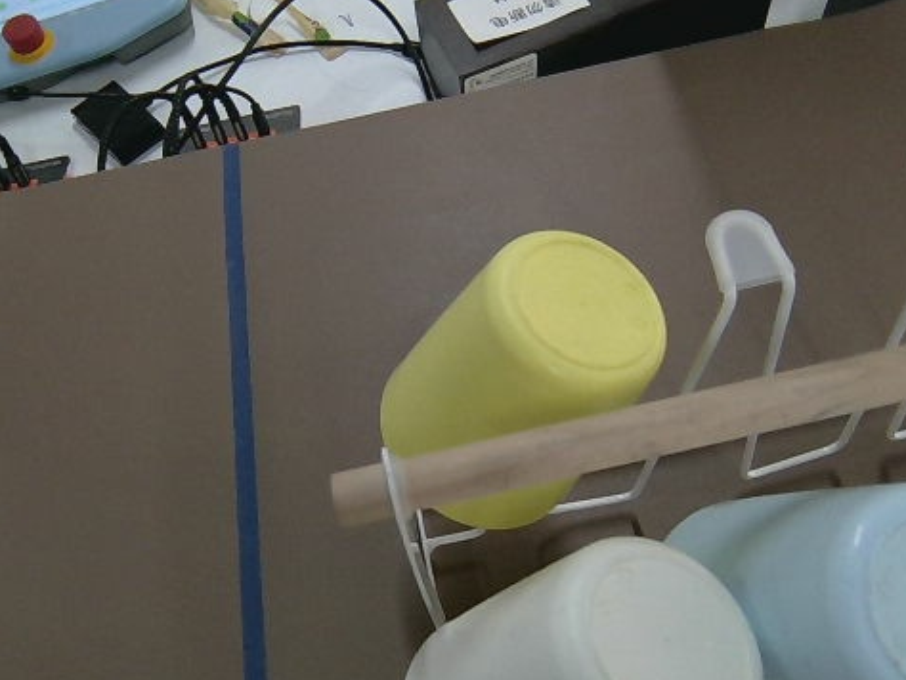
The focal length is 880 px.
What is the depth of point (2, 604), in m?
0.41
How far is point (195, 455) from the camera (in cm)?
42.6
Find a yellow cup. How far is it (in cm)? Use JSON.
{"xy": [555, 337], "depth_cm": 24.5}
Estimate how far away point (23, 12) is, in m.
0.70
